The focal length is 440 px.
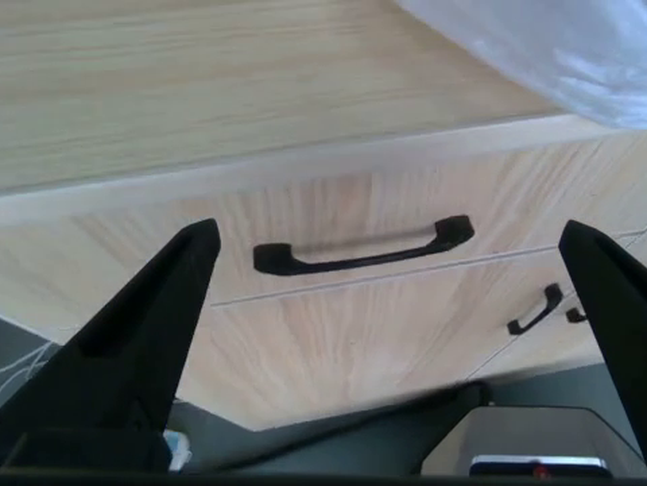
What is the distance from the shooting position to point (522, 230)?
30.3 cm

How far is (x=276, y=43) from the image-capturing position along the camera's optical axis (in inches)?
8.28

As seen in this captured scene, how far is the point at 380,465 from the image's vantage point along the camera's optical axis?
1.080 metres

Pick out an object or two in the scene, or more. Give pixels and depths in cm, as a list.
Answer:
- black handle [367,259]: 26.1 cm

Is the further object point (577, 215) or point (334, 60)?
point (577, 215)

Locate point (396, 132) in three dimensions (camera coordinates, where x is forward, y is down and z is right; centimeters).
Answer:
(19.3, -4.8, 3.2)

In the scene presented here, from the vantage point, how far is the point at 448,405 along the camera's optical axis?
3.588 ft

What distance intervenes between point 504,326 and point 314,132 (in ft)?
1.496

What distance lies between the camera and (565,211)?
0.288 m

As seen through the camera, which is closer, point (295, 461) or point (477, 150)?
point (477, 150)

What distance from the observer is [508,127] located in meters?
0.199

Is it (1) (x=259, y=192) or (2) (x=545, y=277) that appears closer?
(1) (x=259, y=192)

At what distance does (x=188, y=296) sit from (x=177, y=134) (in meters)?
0.103

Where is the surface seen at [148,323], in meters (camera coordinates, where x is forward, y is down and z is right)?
(0.092, 0.016, -0.035)

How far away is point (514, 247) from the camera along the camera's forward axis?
327 mm

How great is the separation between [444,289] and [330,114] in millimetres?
232

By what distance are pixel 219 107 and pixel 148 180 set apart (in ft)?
0.141

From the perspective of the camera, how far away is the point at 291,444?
1.128 metres
